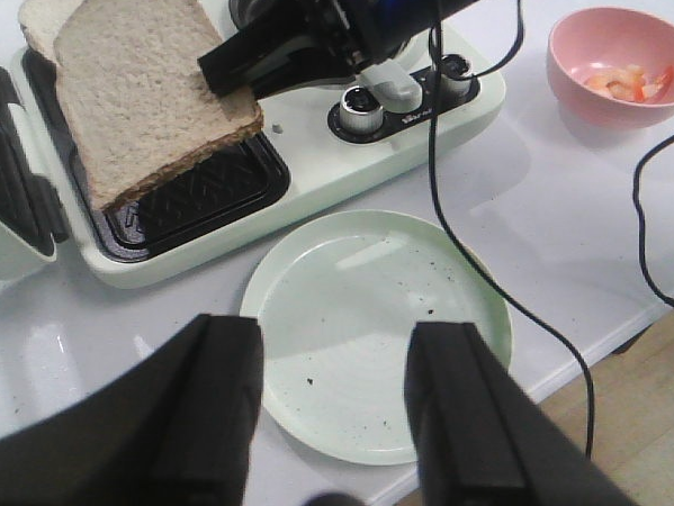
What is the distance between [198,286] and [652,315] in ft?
1.091

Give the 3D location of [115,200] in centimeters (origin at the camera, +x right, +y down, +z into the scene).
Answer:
(-11.8, -2.8, 29.5)

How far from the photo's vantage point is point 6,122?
368mm

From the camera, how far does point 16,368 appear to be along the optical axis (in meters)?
0.379

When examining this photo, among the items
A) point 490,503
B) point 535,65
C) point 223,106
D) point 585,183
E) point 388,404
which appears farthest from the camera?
point 535,65

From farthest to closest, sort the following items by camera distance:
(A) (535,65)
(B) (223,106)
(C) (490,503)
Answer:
(A) (535,65)
(B) (223,106)
(C) (490,503)

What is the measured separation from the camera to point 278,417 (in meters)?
0.346

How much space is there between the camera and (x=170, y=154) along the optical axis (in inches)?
11.49

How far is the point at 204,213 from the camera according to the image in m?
0.379

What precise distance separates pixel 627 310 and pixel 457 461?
0.385 metres

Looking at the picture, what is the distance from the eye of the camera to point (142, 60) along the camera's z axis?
31.2cm

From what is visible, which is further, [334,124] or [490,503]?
[334,124]

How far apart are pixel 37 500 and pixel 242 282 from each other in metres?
0.358

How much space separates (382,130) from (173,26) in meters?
0.169

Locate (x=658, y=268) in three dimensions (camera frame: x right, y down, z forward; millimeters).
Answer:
(247, 11, 427)

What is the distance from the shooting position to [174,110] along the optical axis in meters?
0.298

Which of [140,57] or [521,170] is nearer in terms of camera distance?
[140,57]

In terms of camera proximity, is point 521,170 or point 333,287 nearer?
point 333,287

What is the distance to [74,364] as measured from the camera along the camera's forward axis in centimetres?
38.1

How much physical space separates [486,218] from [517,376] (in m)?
0.132

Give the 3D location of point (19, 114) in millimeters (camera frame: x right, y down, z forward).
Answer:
(-230, -101, 399)

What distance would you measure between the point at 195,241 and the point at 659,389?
1173 millimetres

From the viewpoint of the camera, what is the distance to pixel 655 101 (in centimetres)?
50.2
